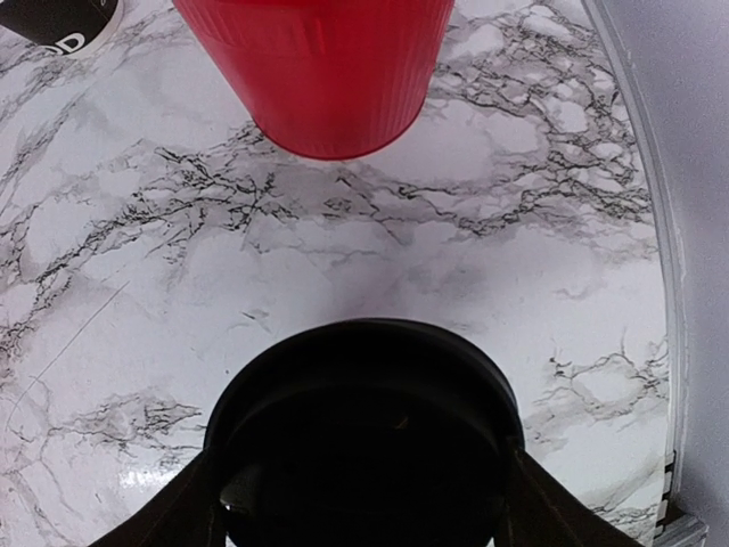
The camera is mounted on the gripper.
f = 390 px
What's the spatial distance between the point at (415, 188) and the point at (156, 426), in inches? Return JSON. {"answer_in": 8.1}
What's the spatial distance between the point at (625, 321) and the point at (128, 264), in inches? Return JSON. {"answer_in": 11.9}
What's the spatial distance between the point at (696, 248) and the point at (221, 342), in inches? Return JSON. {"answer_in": 12.0}
Could you estimate how far the point at (128, 264) is from the camera, in inches? Return JSON. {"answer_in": 8.1}
